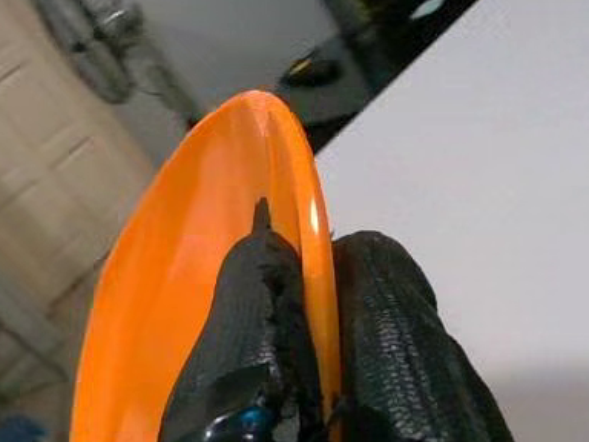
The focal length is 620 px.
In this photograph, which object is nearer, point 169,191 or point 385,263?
point 385,263

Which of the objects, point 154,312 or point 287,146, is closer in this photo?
point 287,146

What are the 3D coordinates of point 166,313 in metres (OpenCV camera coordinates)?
(-0.046, 0.033, 0.220)

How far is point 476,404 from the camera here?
65 mm

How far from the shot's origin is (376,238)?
87 millimetres

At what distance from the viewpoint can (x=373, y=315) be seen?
0.237ft

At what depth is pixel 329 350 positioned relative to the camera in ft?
0.24

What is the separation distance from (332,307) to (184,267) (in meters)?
0.14

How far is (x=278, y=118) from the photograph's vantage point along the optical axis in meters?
0.11

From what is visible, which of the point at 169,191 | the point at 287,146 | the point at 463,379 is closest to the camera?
the point at 463,379

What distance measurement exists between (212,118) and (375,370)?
0.421 feet

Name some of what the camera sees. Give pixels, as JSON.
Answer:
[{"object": "orange plate", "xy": [172, 349]}]

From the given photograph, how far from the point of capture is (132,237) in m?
0.23

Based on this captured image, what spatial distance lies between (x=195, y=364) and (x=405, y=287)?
27 millimetres

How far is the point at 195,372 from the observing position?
0.07 metres

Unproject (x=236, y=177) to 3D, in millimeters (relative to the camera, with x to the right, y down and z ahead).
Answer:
(-16, -12, 175)

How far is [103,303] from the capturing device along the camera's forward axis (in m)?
0.24
